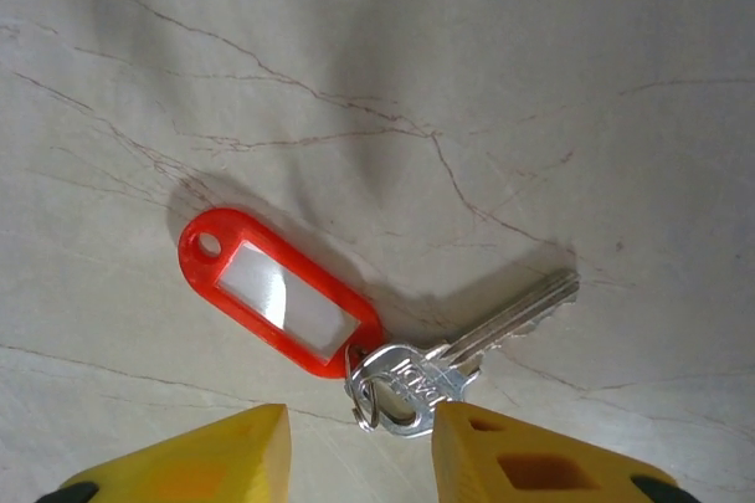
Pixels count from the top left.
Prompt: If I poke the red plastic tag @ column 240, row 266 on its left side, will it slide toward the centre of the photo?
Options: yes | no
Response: yes

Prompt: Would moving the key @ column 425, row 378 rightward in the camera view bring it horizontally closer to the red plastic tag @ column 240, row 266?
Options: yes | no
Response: no

